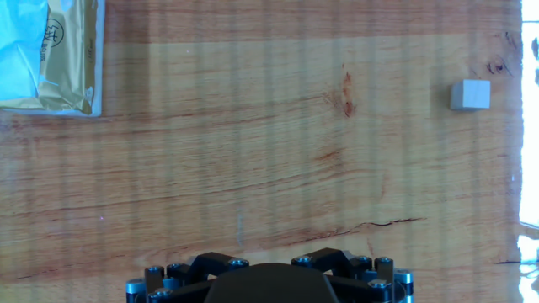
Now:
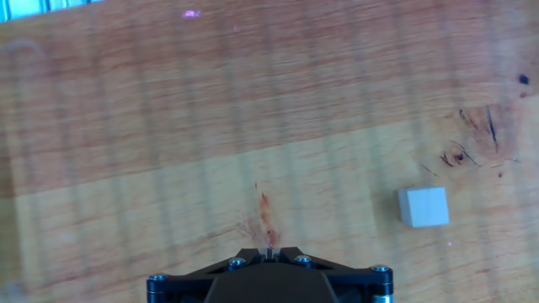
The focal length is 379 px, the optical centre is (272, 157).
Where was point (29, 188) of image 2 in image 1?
[161, 38]
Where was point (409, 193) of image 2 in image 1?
[465, 81]
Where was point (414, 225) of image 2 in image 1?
[464, 105]
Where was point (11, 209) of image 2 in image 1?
[144, 53]
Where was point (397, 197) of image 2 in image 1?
[450, 90]
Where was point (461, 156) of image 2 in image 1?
[500, 67]
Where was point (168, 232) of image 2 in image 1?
[269, 91]
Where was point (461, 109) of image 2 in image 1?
[507, 32]
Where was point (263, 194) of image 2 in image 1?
[347, 73]
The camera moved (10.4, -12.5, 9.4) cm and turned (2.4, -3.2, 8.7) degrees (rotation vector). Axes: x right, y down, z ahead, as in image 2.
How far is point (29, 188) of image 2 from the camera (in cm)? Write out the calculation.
Same point in image 1: (161, 38)
Lens distortion: small
Corrected for the turn = (161, 38) rotated by (-2.4, 3.2, -8.7) degrees = (170, 73)
Shift in x = 170 - 29 = 141 px
Pixels from centre = 170 - 272 = -102 px
Depth = (focal length * move right - pixels from centre * move ahead) / shift = (379 * 10.4 - (-102) * 9.4) / 141 = (3941.6 - (-958.8)) / 141 = 4900.4 / 141 = 34.8 cm
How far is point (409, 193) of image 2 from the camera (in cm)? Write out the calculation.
Same point in image 1: (465, 81)
Lens distortion: small
Corrected for the turn = (465, 81) rotated by (-2.4, 3.2, -8.7) degrees = (477, 65)
Shift in y = 65 - 193 = -128 px
Pixels from centre = 65 - 157 = -92 px
Depth = (focal length * move down - pixels from centre * move ahead) / shift = (379 * (-12.5) - (-92) * 9.4) / (-128) = (-4737.5 - (-864.8)) / (-128) = -3872.7 / (-128) = 30.3 cm
